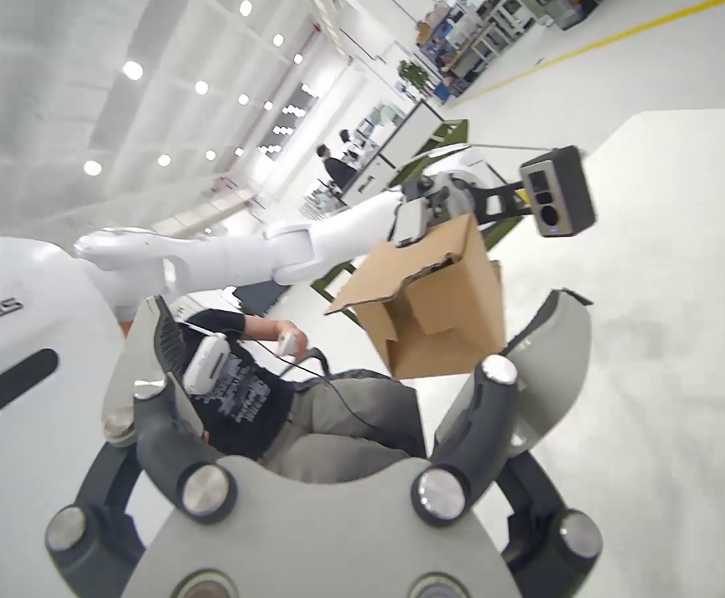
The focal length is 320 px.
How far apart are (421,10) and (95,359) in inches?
243.39

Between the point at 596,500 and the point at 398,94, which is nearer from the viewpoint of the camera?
the point at 596,500

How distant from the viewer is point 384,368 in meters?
1.94

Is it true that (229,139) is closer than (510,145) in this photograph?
No

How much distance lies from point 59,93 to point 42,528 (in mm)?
4872

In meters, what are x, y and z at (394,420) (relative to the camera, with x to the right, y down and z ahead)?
(0.073, 0.310, 0.834)

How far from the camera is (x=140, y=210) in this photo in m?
5.04

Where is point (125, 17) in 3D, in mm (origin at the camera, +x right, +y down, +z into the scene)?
(-2717, -3241, 2937)

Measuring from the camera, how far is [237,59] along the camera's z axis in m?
4.72

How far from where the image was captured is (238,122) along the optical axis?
577.9 centimetres

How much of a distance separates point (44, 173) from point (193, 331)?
4.64 meters

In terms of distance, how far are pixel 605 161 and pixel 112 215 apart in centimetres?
624.6

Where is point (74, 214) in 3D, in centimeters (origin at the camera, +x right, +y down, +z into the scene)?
(-441.6, -128.0, 420.9)

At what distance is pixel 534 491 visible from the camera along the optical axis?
8.1 centimetres

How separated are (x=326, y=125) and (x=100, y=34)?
11.285 feet

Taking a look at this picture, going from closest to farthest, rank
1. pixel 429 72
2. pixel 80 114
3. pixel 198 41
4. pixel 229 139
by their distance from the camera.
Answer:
pixel 80 114
pixel 198 41
pixel 429 72
pixel 229 139

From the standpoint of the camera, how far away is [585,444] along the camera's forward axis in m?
0.31

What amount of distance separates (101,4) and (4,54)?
1124mm

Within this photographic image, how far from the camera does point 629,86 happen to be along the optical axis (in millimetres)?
1583

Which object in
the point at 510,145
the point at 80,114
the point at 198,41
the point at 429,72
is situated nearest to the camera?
the point at 510,145

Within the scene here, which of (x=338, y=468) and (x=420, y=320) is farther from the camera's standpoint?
(x=338, y=468)

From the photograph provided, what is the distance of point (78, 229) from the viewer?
426.0 cm

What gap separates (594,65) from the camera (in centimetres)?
204.2
